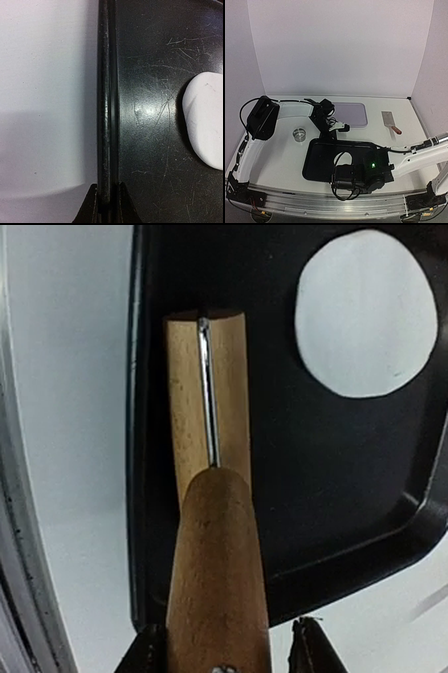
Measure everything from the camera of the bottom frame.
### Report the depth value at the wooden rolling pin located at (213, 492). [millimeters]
137 millimeters.

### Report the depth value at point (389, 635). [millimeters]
392 millimeters.

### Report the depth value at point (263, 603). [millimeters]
100 millimeters.

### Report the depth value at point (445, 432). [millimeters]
295 millimeters.

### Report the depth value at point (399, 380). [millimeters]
243 millimeters.

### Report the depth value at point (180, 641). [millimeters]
87 millimeters.

